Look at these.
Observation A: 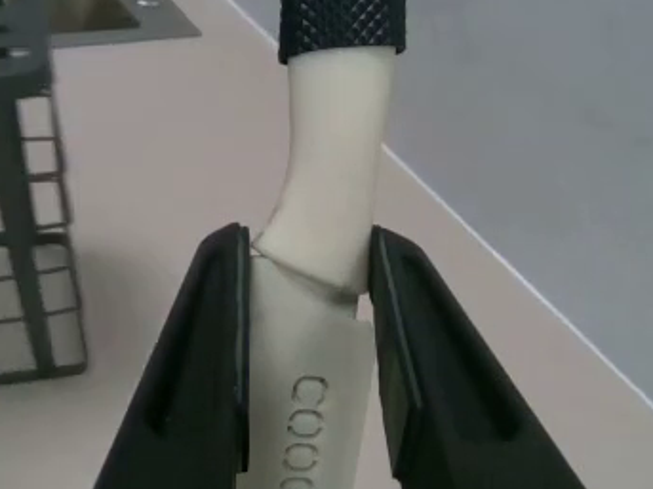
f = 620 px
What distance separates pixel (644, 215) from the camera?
Roughly 19.3 in.

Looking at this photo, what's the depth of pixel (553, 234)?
Roughly 21.4 in.

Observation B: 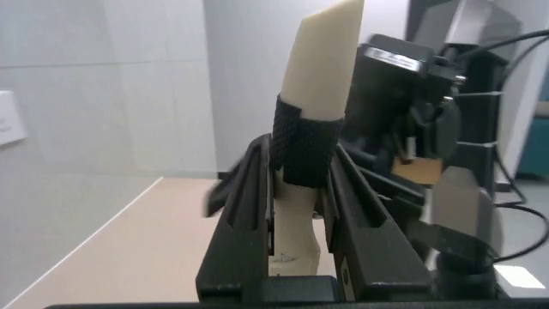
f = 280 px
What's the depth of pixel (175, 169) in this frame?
Roughly 47.5 in.

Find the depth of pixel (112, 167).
Roughly 31.7 in.

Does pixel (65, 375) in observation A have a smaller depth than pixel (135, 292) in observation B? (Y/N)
Y.

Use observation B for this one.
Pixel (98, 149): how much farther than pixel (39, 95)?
Roughly 7.1 in.

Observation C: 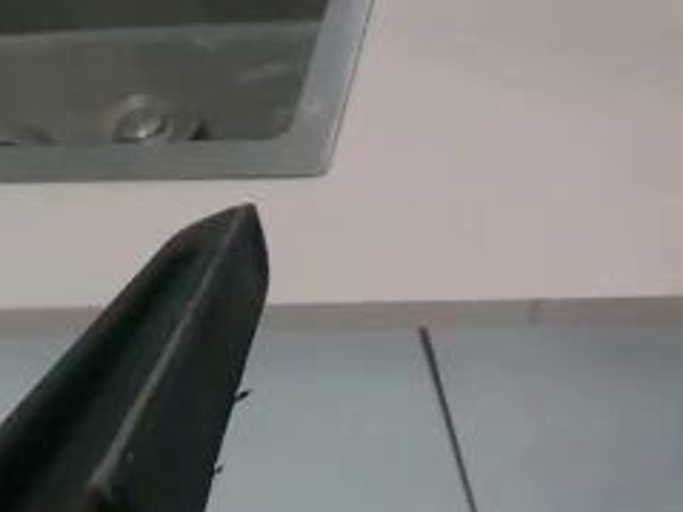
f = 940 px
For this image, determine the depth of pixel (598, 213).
Roughly 14.1 in.

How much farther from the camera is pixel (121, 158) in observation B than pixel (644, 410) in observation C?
17.0 in.

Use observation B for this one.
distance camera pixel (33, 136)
Roughly 21.7 in.

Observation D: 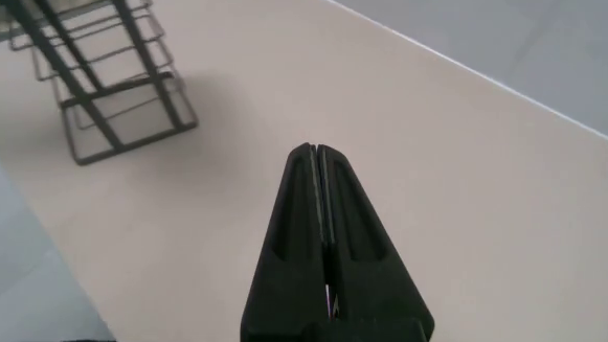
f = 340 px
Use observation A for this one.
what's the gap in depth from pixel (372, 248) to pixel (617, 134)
Roughly 14.5 in.

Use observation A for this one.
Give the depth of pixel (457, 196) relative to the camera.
Roughly 23.7 in.

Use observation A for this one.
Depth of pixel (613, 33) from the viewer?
Roughly 18.6 in.

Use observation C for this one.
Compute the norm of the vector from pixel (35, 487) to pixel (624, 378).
Roughly 13.3 in.

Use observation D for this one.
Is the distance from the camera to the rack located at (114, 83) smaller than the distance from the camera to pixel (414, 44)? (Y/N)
Y.

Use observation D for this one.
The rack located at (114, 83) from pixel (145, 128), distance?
Roughly 4.4 in.

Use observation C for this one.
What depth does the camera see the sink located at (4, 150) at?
Roughly 17.8 in.

